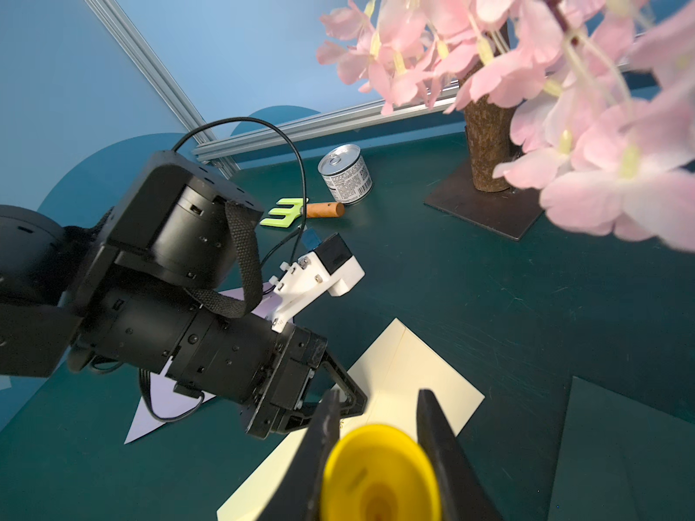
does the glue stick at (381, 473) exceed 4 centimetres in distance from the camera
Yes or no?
Yes.
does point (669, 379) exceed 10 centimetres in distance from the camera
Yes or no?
Yes.
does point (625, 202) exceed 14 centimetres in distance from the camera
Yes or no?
No.
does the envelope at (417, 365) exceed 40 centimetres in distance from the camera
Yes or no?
No.
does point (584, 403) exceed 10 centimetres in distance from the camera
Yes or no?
Yes.
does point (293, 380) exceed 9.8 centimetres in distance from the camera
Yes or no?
Yes.
